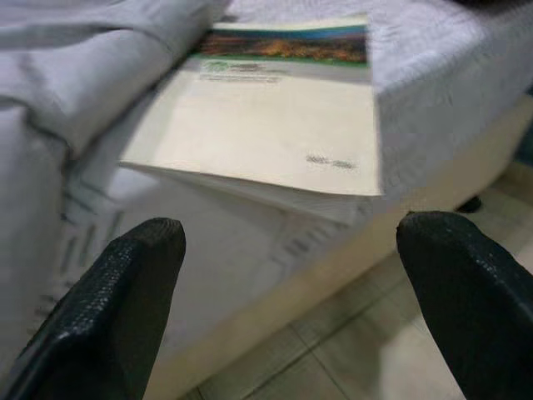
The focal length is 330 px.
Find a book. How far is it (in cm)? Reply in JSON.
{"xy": [263, 117], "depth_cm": 27.1}
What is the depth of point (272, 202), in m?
0.254
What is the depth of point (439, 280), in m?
0.079
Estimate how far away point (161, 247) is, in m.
0.083
